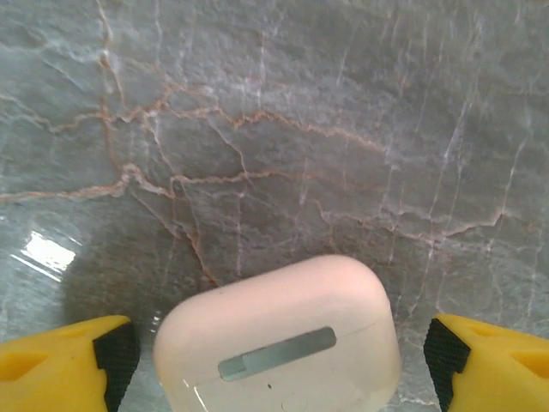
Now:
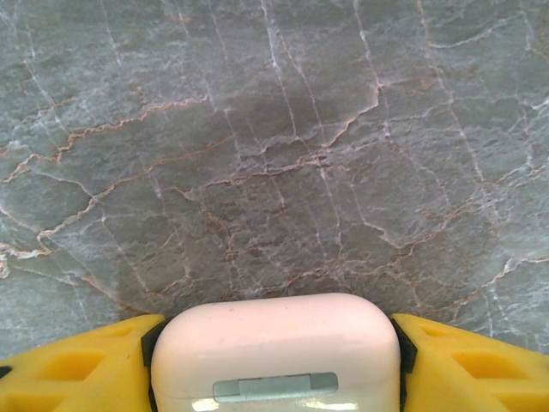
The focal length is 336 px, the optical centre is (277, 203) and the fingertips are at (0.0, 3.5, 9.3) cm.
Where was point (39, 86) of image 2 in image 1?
[261, 58]
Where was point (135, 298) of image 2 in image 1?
[223, 276]
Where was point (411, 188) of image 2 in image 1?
[481, 296]
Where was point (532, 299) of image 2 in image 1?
out of view
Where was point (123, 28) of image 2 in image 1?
[357, 60]
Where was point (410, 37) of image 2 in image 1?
[539, 191]
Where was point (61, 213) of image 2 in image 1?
[208, 170]
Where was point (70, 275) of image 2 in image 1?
[178, 226]
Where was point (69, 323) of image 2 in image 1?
[147, 268]
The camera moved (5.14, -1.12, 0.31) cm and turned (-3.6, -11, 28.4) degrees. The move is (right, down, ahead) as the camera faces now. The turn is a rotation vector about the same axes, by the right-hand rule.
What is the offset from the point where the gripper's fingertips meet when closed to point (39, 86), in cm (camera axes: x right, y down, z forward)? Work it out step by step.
Match in image 1: (261, 58)
Lens distortion: small
Without the rotation = (261, 58) rotated by (3.6, 11, -28.4) degrees = (250, 45)
Disparity in x = 250 - 39 = 211 px
Pixels from centre = 250 - 277 = -27 px
Depth = (focal length * move right - pixels from centre * move ahead) / disparity = (336 * 5.14 - (-27) * 0.31) / 211 = (1727.04 - (-8.37)) / 211 = 1735.41 / 211 = 8.2 cm
Right of the camera = (x - centre x) * depth / focal length = (39 - 277) * 8.2 / 336 = -5.8 cm
Down from the camera = (y - centre y) * depth / focal length = (86 - 203) * 8.2 / 336 = -2.9 cm
Offset = (right, down, depth) - fingertips = (-5.8, -2.9, 8.2) - (0.0, 3.5, 9.3) = (-5.8, -6.4, -1.1) cm
Would closing now pinch that exact spot? no
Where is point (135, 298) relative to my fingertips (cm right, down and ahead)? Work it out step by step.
Match in image 1: (223, 276)
Lens distortion: small
Without the rotation = (223, 276) rotated by (3.6, 11, -28.4) degrees = (321, 256)
Disparity in x = 321 - 135 = 186 px
Pixels from centre = 321 - 277 = 44 px
Depth = (focal length * move right - pixels from centre * move ahead) / disparity = (336 * 5.14 - 44 * 0.31) / 186 = (1727.04 - 13.64) / 186 = 1713.4 / 186 = 9.2 cm
Right of the camera = (x - centre x) * depth / focal length = (135 - 277) * 9.2 / 336 = -3.9 cm
Down from the camera = (y - centre y) * depth / focal length = (298 - 203) * 9.2 / 336 = 2.6 cm
Offset = (right, down, depth) - fingertips = (-3.9, 2.6, 9.2) - (0.0, 3.5, 9.3) = (-3.9, -0.9, -0.1) cm
Would closing now pinch that exact spot? maybe
